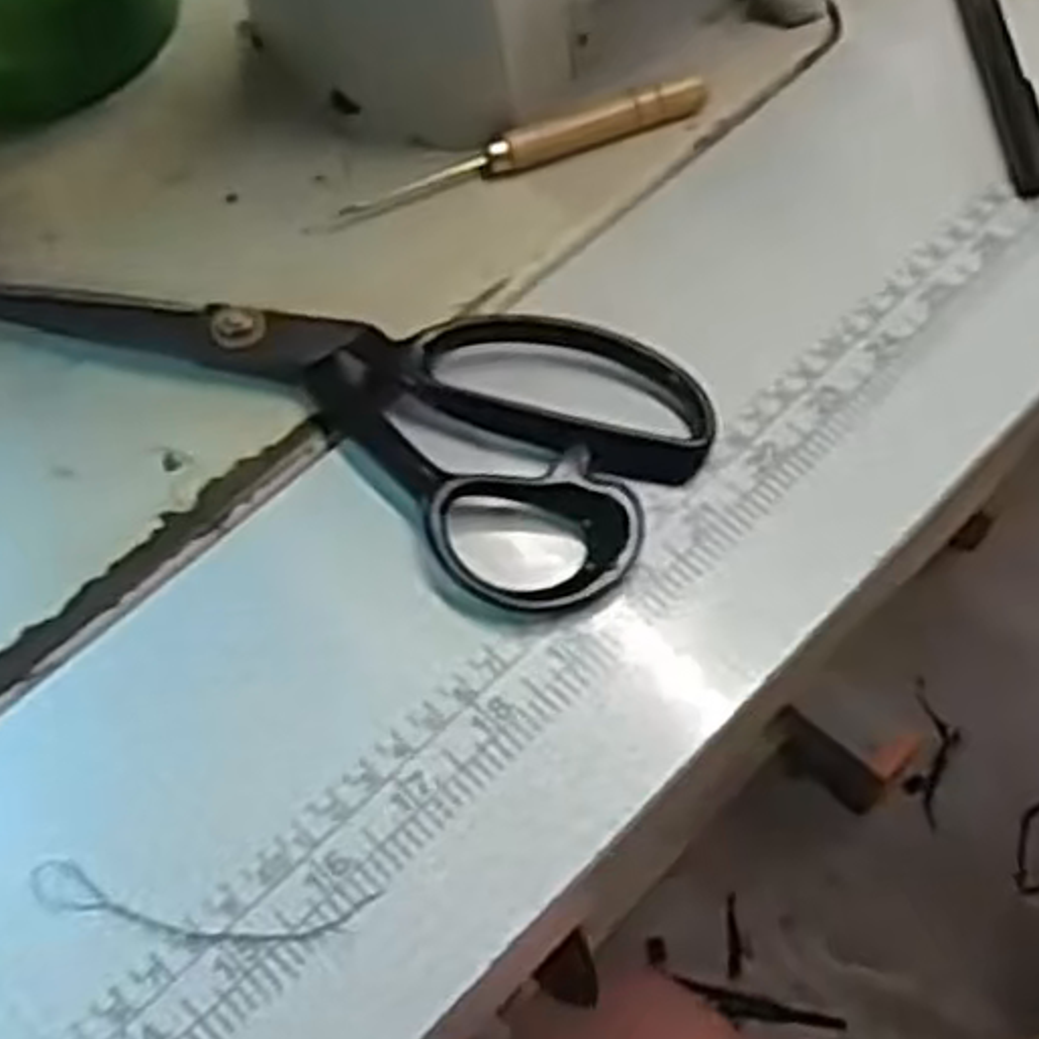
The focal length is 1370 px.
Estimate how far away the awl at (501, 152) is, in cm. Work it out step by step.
Opposite edges: (338, 213), (709, 90)
Real size: about 11.5 cm
Size in the image = sqrt((709 - 338)^2 + (213 - 90)^2) = 391 px
Depth = focal length * real size / size in the image = 1370 * 11.5 / 391 = 40.3 cm
